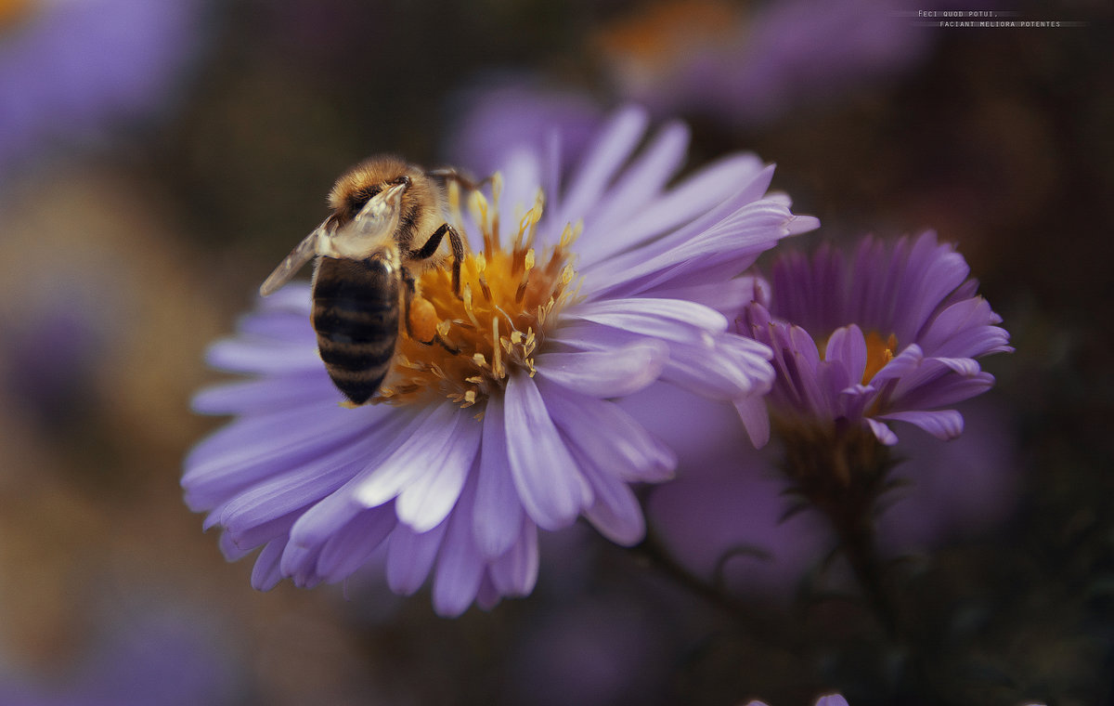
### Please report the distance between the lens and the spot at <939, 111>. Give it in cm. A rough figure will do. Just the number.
9

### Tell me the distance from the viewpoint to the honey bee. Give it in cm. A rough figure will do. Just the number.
6

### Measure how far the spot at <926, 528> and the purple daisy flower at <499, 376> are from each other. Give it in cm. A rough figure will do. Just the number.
3

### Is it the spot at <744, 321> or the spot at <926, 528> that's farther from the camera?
spot at <926, 528>

